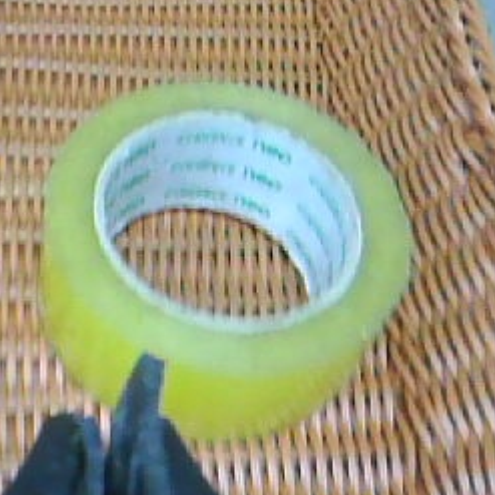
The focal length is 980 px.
> width of the yellow tape? Answer in a sentence.
The yellow tape is roughly 4.2 inches across.
> What's the camera's distance to the yellow tape? Answer in a sentence.
The z-distance from the camera to the yellow tape is 12.8 inches.
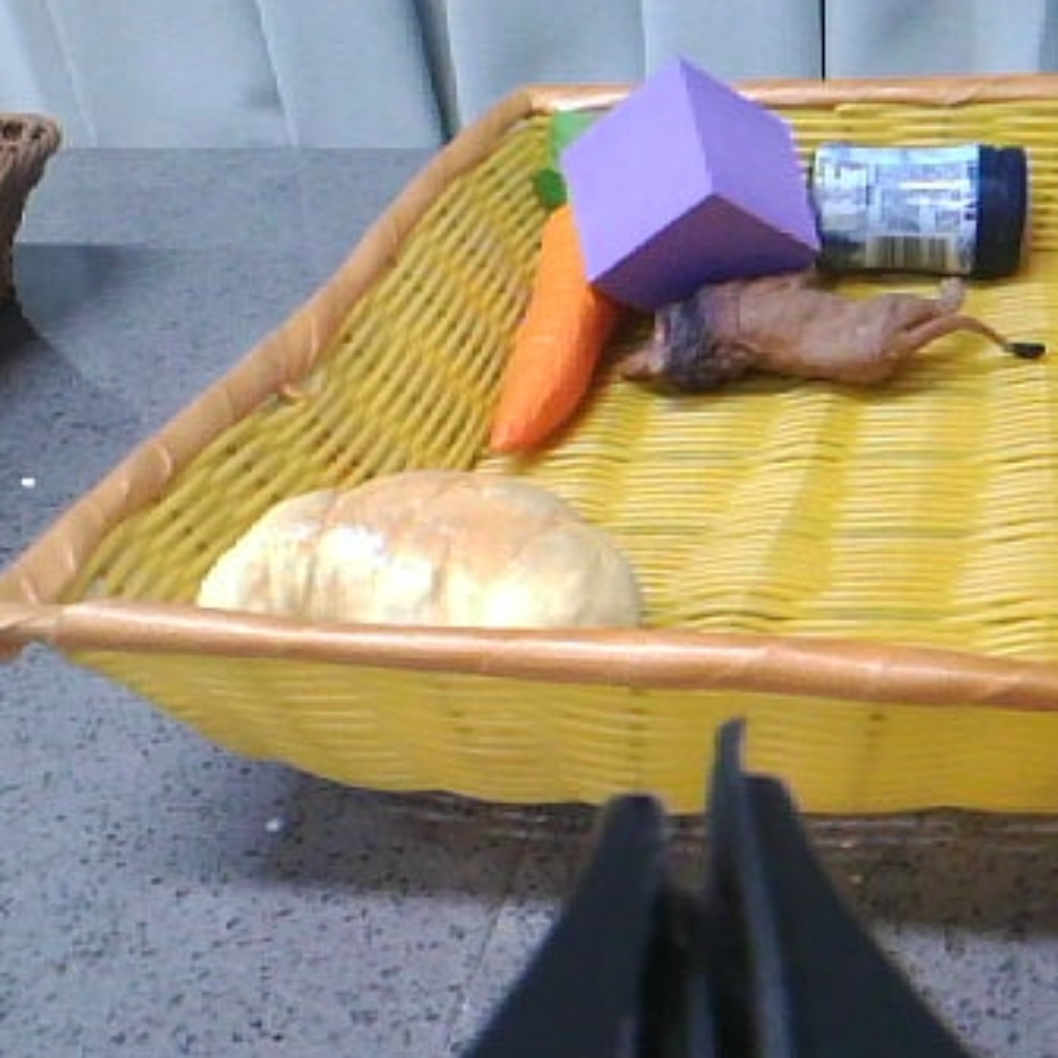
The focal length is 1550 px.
> width of the purple block? Answer in a sentence.
The purple block is roughly 3.1 inches across.
> What's the camera's distance to the purple block? Answer in a sentence.
The z-distance from the camera to the purple block is 19.5 inches.
